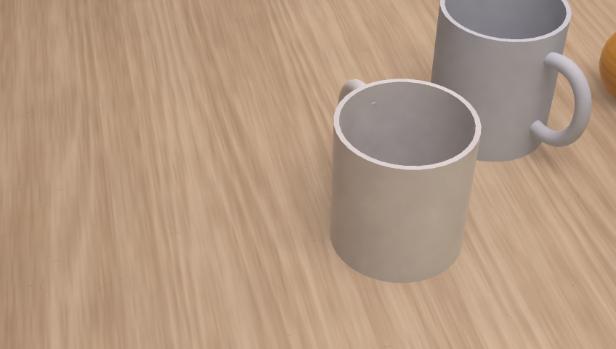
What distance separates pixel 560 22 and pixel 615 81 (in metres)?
0.074

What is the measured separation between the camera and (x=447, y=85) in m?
0.605

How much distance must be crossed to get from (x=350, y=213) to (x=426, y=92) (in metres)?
0.085

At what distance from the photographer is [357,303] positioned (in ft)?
1.736

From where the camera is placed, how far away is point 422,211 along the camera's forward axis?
1.656ft

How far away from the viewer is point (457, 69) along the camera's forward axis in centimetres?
59.0

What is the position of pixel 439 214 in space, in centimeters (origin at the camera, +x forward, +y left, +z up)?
(51.1, -7.2, -2.2)

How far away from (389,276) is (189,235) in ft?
0.408

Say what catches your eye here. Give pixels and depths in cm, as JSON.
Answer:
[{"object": "mug", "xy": [400, 201], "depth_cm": 49.9}]

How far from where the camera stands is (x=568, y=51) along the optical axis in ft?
2.370

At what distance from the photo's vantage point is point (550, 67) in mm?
575

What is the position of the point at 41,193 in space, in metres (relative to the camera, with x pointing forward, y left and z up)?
(0.596, 0.169, -0.012)

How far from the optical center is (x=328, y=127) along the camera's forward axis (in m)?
0.649

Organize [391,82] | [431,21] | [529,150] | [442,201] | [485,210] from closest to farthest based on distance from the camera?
[442,201] < [391,82] < [485,210] < [529,150] < [431,21]

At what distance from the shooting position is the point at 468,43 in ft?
1.878

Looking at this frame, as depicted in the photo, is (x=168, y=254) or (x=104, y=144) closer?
(x=168, y=254)

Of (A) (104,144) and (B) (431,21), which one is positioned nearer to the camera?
(A) (104,144)
